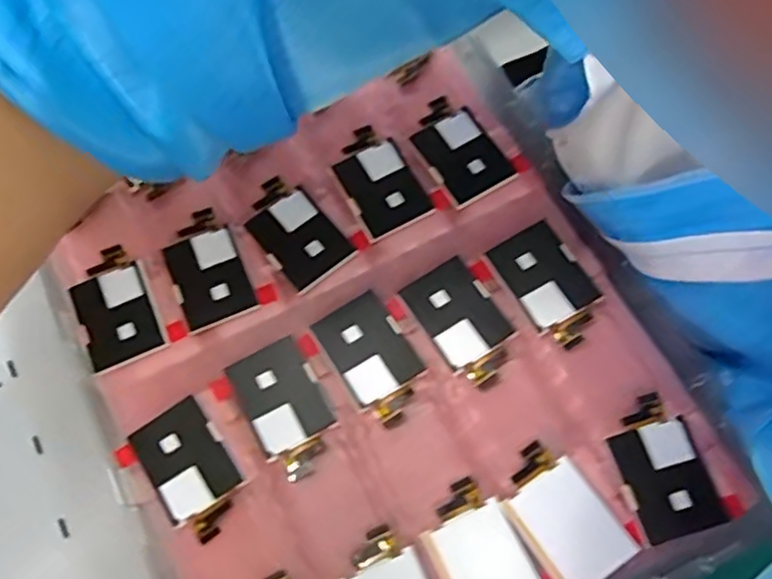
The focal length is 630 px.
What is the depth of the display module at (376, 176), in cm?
31.2
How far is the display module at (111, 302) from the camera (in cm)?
29.6
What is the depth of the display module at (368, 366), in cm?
28.3
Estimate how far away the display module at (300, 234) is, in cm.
30.4
